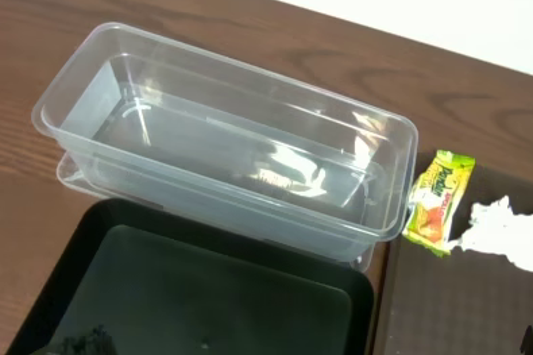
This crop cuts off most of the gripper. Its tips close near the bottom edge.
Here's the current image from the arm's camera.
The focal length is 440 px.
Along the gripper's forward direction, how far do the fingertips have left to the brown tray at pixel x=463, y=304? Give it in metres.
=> Around 0.285 metres forward.
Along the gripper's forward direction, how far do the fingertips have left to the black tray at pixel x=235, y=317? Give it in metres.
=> Around 0.238 metres forward.
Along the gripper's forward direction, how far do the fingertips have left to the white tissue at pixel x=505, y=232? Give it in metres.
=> Around 0.340 metres forward.
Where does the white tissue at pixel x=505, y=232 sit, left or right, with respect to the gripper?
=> The answer is right.
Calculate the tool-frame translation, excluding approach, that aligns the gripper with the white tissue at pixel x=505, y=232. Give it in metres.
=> Go 0.206 metres right and 0.180 metres down.
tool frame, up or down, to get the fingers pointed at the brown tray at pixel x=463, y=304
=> Shift down.
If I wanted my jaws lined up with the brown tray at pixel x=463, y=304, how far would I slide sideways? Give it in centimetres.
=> Just about 15.1 centimetres right.
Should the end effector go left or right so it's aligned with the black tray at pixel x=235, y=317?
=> My answer: left.
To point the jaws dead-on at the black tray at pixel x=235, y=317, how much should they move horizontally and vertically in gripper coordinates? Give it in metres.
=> Shift 0.075 metres left and 0.209 metres down.
